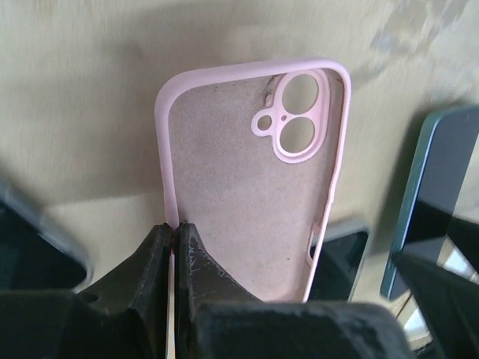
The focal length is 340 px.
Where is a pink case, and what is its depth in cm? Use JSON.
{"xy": [246, 189], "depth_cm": 15.8}
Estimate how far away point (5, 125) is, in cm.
12.6
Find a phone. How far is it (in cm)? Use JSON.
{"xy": [450, 130], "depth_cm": 22.3}
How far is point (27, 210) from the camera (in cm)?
13.7
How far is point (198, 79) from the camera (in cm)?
12.3
